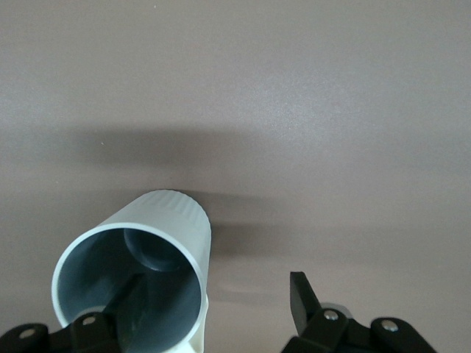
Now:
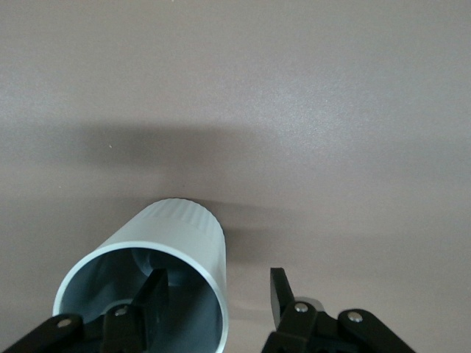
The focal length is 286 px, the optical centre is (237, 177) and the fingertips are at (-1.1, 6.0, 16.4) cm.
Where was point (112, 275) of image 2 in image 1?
[105, 259]
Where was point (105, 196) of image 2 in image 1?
[99, 189]
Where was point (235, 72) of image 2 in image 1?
[215, 71]
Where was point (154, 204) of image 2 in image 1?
[145, 195]
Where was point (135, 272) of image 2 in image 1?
[127, 256]
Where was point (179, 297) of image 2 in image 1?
[169, 280]
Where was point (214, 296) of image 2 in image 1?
[198, 283]
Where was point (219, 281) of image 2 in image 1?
[203, 268]
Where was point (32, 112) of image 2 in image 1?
[29, 113]
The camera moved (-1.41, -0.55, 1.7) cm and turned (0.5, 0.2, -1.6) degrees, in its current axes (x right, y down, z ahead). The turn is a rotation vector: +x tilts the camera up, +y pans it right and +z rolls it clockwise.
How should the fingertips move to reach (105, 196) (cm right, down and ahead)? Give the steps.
In image 1: (99, 189)
Lens distortion: small
With the camera's turn undone = (99, 189) rotated by (-0.5, -0.2, 1.6) degrees = (97, 188)
Shift in x = 97 − 105 = -8 px, too small to triangulate
Depth ≈ 22.1 cm
Right of the camera = (x − centre x) × depth / focal length = (105 − 237) × 22.1 / 286 = -10.2 cm
Down from the camera = (y − centre y) × depth / focal length = (196 − 177) × 22.1 / 286 = 1.5 cm
Offset = (right, down, depth) − fingertips = (-10.2, 1.5, 22.1) − (-1.1, 6.0, 16.4) = (-9.1, -4.5, 5.7) cm
Between the fingers? no
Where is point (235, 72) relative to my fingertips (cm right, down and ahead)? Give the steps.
In image 1: (215, 71)
Lens distortion: small
With the camera's turn undone = (215, 71) rotated by (-0.5, -0.2, 1.6) degrees = (217, 73)
Shift in x = 217 − 235 = -18 px
Pixels from centre = 217 − 237 = -20 px
Depth = (focal length × move right − pixels from centre × move ahead) / shift = (286 × (-1.41) − (-20) × 1.7) / (-18) = (-403.26 − (-34)) / (-18) = -369.26 / (-18) = 20.5 cm
Right of the camera = (x − centre x) × depth / focal length = (235 − 237) × 20.5 / 286 = -0.1 cm
Down from the camera = (y − centre y) × depth / focal length = (72 − 177) × 20.5 / 286 = -7.5 cm
Offset = (right, down, depth) − fingertips = (-0.1, -7.5, 20.5) − (-1.1, 6.0, 16.4) = (1.0, -13.5, 4.1) cm
Between the fingers? no
